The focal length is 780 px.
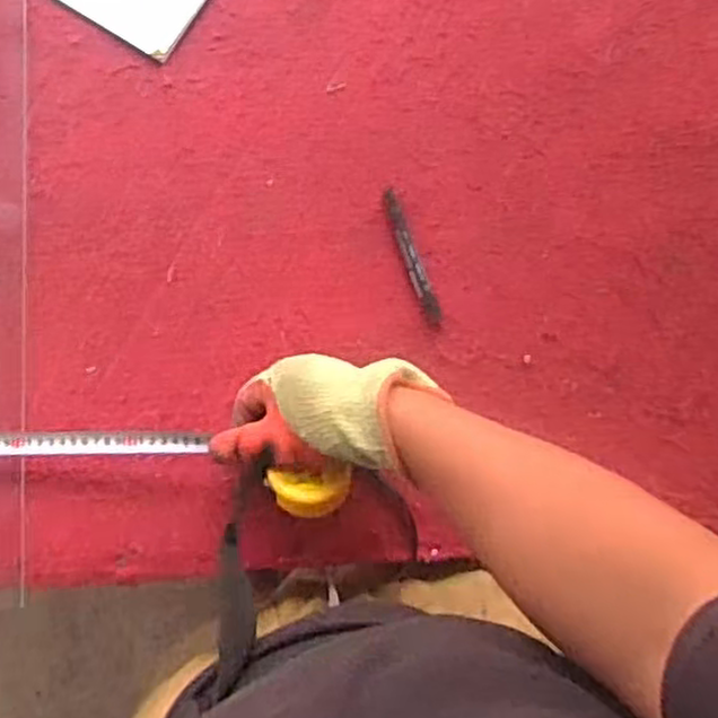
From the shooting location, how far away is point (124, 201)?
710mm

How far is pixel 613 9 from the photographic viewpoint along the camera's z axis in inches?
31.39

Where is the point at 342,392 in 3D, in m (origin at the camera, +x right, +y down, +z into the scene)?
(-0.016, 0.021, 0.613)

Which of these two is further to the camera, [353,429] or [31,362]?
[31,362]

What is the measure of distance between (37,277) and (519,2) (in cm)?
55.9

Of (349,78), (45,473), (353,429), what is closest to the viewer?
(353,429)

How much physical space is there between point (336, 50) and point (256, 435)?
391 millimetres

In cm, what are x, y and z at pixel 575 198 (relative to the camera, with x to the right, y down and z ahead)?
(20.2, -15.9, 77.3)

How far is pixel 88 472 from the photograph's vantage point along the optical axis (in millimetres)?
691

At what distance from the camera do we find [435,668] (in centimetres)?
43.6

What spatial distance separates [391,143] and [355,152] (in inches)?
1.44

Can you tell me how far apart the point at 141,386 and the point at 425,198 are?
0.320m

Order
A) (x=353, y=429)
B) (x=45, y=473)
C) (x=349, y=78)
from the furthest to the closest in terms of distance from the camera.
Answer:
(x=349, y=78), (x=45, y=473), (x=353, y=429)

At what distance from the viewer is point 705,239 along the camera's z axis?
0.793 meters

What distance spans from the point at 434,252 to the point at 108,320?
310mm

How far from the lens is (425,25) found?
0.765 metres

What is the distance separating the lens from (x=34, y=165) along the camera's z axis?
694 millimetres

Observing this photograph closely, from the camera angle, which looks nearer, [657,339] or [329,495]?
[329,495]

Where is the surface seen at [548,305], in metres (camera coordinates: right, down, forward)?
(0.168, -0.056, 0.759)

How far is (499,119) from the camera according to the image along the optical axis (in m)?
0.769

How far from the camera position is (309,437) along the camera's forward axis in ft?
2.024

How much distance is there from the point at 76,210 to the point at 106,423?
0.201 meters
